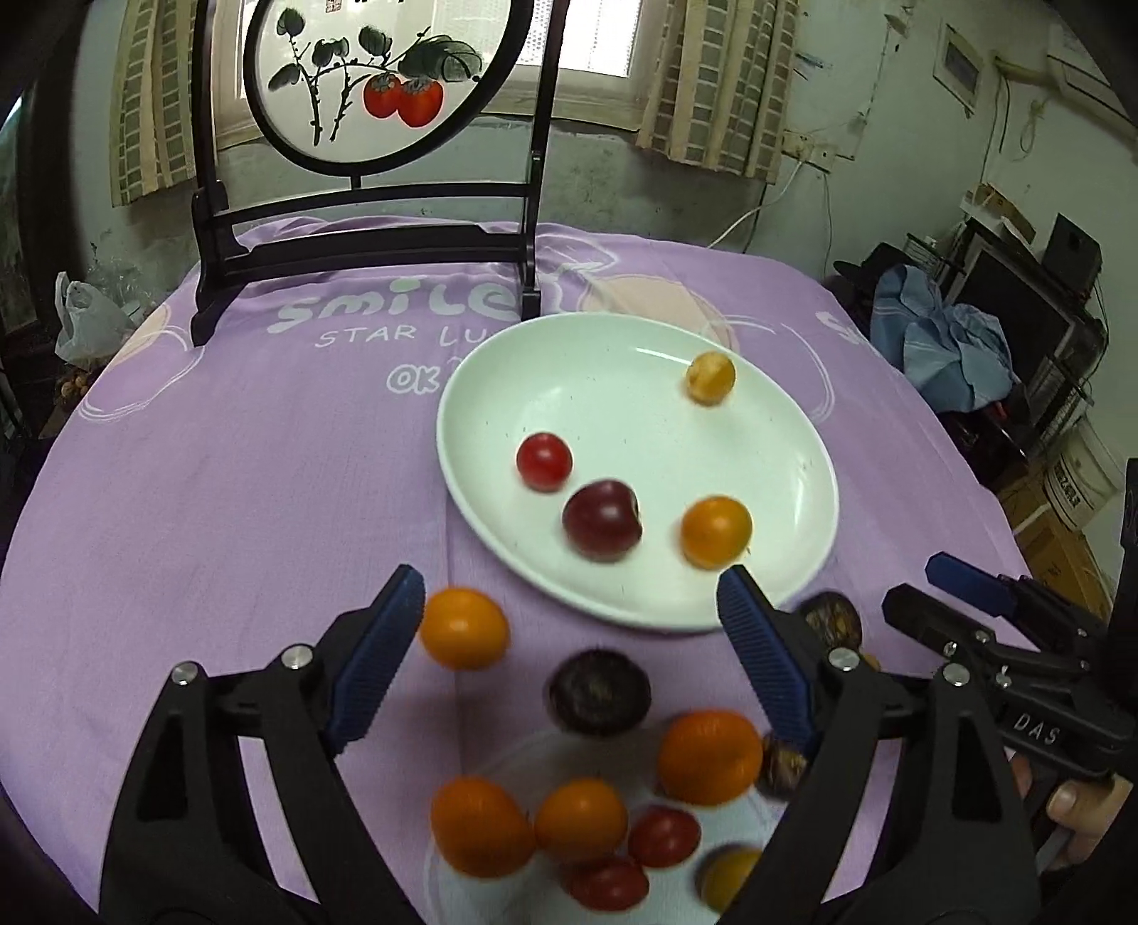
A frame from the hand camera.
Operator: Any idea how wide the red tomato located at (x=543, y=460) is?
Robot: Best guess: 3.0 cm.
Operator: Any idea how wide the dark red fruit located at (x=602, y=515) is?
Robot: Best guess: 3.7 cm.
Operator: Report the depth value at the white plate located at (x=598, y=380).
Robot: Depth: 32.1 cm.
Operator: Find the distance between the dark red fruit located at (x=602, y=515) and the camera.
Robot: The dark red fruit located at (x=602, y=515) sits about 20.3 cm away.
